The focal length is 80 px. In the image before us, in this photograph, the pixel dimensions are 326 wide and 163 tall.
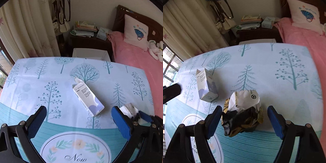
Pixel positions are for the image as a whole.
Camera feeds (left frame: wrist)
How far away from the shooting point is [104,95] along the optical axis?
22.4 centimetres

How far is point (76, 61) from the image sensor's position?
287mm

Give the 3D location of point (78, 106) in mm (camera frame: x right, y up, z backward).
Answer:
(-8, -69, -205)

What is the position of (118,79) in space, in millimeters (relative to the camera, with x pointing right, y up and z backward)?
(133, 8, -257)

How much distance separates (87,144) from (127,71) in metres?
0.302

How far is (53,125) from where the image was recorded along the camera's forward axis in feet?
0.568

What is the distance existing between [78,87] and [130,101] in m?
0.181

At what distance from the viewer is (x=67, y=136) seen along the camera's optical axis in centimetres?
16.1

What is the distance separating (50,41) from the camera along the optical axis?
0.570m

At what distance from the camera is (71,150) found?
0.140 metres

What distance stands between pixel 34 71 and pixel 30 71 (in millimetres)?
21

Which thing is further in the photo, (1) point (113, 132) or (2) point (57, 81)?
(2) point (57, 81)

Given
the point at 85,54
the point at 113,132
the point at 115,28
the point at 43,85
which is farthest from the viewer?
the point at 115,28

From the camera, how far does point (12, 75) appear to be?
9.67 inches

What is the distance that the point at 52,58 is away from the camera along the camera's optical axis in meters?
0.292

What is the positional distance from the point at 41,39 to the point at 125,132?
2.164 feet

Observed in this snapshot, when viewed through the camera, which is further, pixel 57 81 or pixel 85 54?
pixel 85 54
